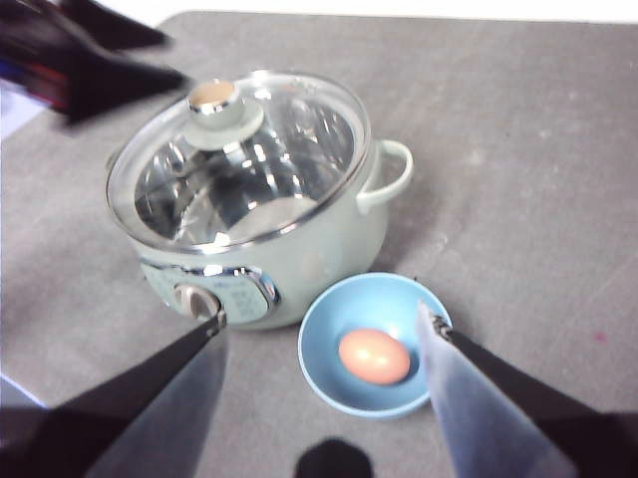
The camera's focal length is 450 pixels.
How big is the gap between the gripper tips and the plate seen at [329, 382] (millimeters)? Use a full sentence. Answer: From the end effector fingertips to the plate seen at [329, 382] it is 240 millimeters.
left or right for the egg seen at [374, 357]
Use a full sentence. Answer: To bring the tool in line with the egg seen at [374, 357], nudge it right.
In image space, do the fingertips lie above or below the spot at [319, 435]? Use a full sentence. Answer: The fingertips appear above the spot at [319, 435] in the image.
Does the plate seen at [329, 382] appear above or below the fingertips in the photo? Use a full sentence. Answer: In the photo, the plate seen at [329, 382] is below the fingertips.
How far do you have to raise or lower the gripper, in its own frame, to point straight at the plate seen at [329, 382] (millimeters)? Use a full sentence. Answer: The up/down move of the end effector in its own frame that lines it up with the plate seen at [329, 382] is 164 millimeters down.
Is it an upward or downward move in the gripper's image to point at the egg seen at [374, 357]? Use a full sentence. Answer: To line up on the egg seen at [374, 357], the camera view shows the gripper should go down.
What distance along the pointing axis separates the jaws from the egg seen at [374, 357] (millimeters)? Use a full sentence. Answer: Only counting the approach direction, the egg seen at [374, 357] is forward of the fingertip plane by 183 millimeters.
